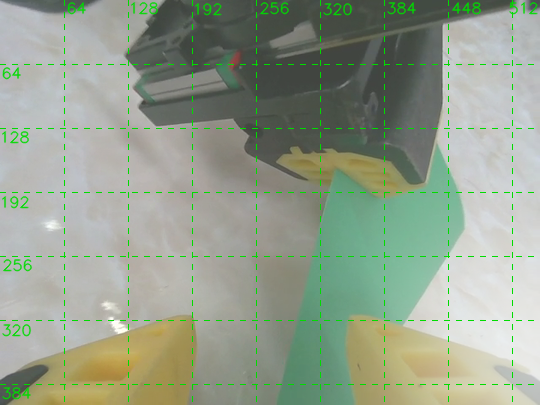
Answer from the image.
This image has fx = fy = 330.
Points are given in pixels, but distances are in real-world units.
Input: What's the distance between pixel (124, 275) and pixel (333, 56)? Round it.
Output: 11 cm
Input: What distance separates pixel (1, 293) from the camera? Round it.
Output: 12 cm
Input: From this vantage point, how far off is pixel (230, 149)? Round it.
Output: 18 cm
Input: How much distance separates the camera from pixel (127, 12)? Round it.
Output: 20 cm
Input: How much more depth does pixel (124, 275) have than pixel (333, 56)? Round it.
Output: 6 cm
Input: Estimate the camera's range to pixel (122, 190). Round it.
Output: 15 cm
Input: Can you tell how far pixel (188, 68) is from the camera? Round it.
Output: 8 cm
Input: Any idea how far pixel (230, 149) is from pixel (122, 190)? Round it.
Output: 6 cm
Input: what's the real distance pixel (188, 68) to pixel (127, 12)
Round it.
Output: 16 cm
